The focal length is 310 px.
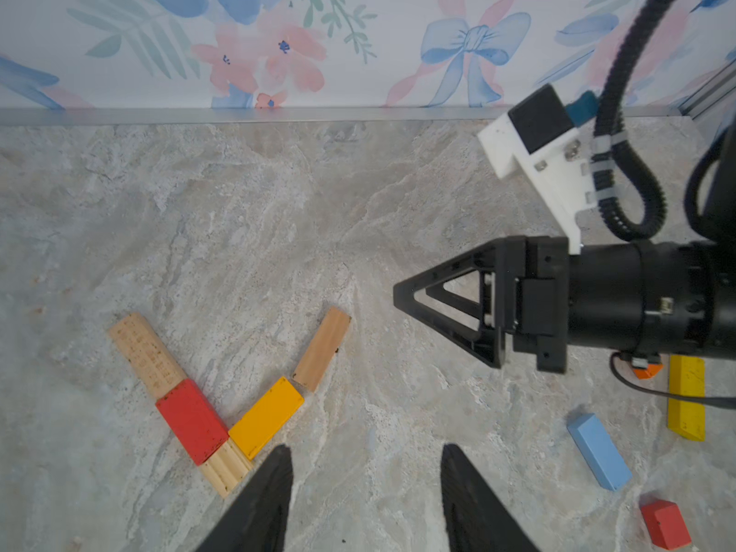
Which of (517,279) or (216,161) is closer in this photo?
(517,279)

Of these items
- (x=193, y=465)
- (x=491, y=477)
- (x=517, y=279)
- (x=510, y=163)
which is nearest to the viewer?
(x=517, y=279)

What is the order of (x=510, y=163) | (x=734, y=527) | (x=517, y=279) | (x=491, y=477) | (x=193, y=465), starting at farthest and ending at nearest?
(x=734, y=527)
(x=491, y=477)
(x=193, y=465)
(x=510, y=163)
(x=517, y=279)

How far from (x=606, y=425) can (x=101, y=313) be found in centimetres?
52.0

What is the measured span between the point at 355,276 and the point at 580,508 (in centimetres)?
31.0

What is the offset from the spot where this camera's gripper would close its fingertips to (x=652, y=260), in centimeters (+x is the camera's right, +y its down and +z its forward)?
(14.5, -5.9, 6.3)

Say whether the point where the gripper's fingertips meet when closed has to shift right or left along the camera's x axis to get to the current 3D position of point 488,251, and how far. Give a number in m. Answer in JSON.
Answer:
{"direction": "right", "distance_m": 0.065}

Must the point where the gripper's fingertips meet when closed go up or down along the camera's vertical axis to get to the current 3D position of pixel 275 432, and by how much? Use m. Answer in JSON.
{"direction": "down", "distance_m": 0.073}

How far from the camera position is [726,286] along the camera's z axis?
140mm

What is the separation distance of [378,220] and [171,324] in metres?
0.237

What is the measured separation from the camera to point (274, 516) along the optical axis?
7.6 centimetres

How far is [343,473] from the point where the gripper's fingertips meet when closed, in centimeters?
21.2

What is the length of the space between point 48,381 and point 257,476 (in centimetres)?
30.1

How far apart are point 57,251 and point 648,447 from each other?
63.4 cm

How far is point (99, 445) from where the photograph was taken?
0.248 metres

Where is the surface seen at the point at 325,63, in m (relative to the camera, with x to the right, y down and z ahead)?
(-0.053, -0.246, 0.386)

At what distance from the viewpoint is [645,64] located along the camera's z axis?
49.2cm

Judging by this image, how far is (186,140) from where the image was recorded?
1.179 feet

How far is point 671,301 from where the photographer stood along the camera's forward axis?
0.489 ft

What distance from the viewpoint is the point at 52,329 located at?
0.270m

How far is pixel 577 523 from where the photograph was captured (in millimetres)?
293

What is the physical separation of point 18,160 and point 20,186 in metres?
0.031

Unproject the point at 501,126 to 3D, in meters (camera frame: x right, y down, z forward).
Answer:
(0.080, -0.084, 0.187)

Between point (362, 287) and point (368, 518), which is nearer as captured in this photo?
point (368, 518)

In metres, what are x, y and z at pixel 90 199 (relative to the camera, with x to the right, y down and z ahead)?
(-0.282, -0.072, 0.316)

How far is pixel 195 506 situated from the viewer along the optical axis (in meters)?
0.245

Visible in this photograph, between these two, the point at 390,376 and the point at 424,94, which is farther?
the point at 424,94
